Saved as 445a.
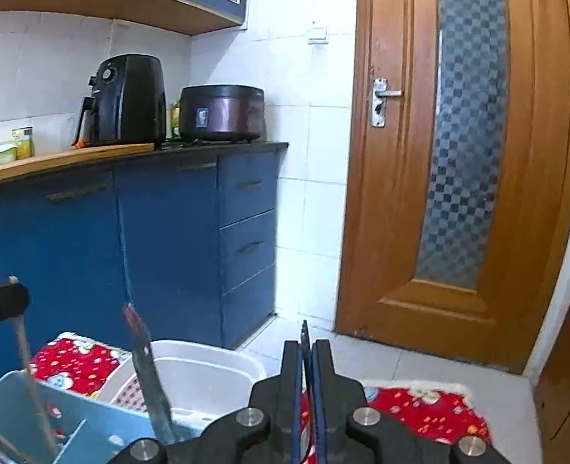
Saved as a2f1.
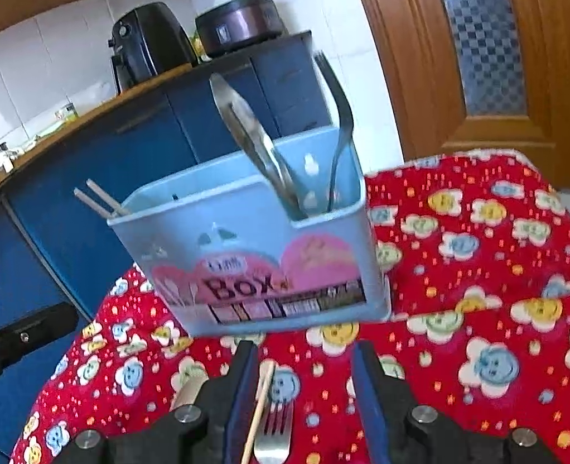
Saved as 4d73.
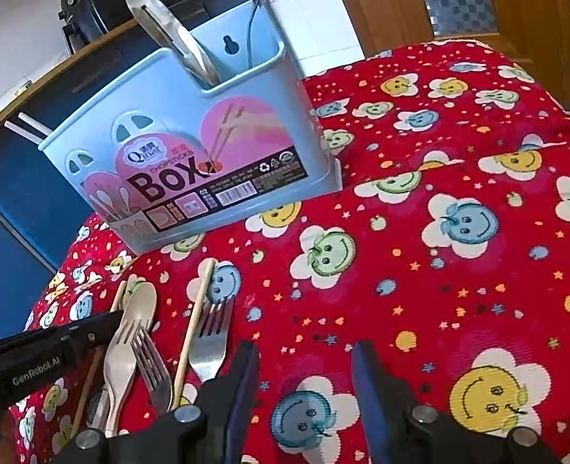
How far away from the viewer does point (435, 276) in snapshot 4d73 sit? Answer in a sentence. Looking through the camera, point (435, 276) in snapshot 4d73 is about 14.2 centimetres away.
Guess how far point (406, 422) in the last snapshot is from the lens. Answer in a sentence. Seen from the camera, point (406, 422) in the last snapshot lies at a depth of 7.2 centimetres.
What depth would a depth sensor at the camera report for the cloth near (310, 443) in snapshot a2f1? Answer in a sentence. The depth of the cloth near (310, 443) in snapshot a2f1 is 18.2 centimetres.
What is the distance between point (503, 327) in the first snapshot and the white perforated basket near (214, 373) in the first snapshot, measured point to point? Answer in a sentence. The distance from point (503, 327) in the first snapshot to the white perforated basket near (214, 373) in the first snapshot is 122.7 centimetres.
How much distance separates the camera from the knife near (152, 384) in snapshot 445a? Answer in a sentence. The range from the camera to the knife near (152, 384) in snapshot 445a is 15.1 centimetres.
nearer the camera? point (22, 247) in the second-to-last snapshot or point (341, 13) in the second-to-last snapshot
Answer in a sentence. Between point (22, 247) in the second-to-last snapshot and point (341, 13) in the second-to-last snapshot, the one that comes first in depth is point (22, 247) in the second-to-last snapshot.
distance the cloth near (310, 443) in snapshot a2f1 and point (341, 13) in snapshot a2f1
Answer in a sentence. In the real scene, the cloth near (310, 443) in snapshot a2f1 and point (341, 13) in snapshot a2f1 are separated by 140.7 centimetres, point to point.
